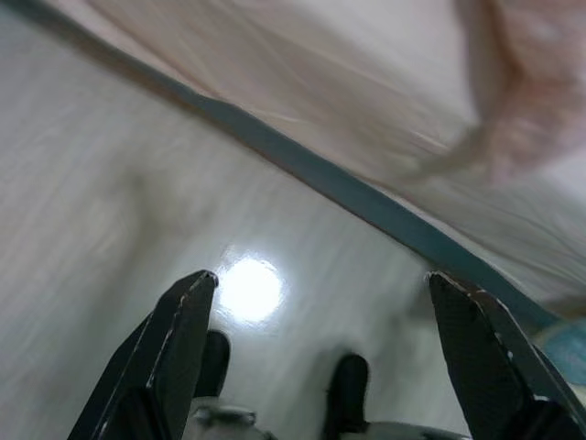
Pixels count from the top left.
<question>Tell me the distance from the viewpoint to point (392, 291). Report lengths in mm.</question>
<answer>Point (392, 291) sits about 702 mm away.</answer>
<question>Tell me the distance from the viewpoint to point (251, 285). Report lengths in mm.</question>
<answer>Point (251, 285) sits about 667 mm away.</answer>
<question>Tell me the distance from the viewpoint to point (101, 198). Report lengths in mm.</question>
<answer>Point (101, 198) sits about 643 mm away.</answer>
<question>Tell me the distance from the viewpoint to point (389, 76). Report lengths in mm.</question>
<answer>Point (389, 76) sits about 319 mm away.</answer>
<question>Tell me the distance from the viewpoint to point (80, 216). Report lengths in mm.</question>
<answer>Point (80, 216) sits about 643 mm away.</answer>
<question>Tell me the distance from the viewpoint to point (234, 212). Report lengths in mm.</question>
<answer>Point (234, 212) sits about 664 mm away.</answer>
